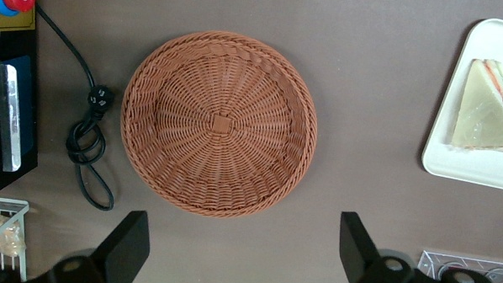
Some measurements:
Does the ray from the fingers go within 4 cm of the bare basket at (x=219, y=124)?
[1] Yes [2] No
[2]

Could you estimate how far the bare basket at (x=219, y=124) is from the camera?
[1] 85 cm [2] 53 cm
[2]

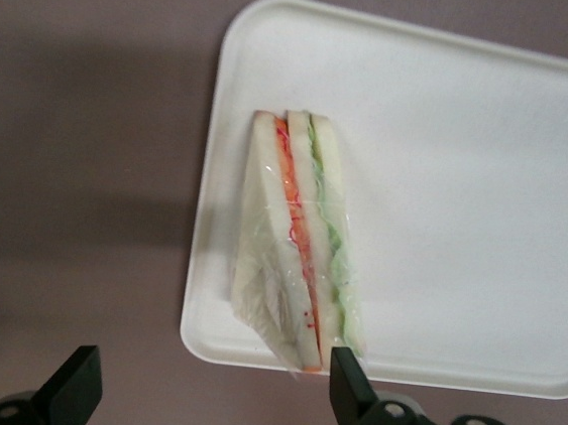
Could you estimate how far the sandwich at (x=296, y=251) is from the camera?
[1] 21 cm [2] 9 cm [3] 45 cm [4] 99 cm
[1]

